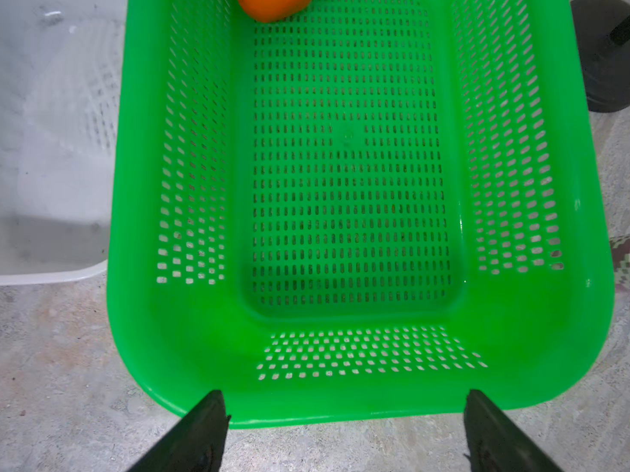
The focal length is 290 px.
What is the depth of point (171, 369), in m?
0.142
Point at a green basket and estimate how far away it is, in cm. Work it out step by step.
Location: (521, 366)
Endpoints: (114, 196), (601, 196)
Span in the image = 601 - 114 = 487 px
True span ~ 26.6 cm
Depth = focal length * true span / span in the image = 290 * 26.6 / 487 = 15.8 cm
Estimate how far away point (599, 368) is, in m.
0.251
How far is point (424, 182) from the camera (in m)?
0.259
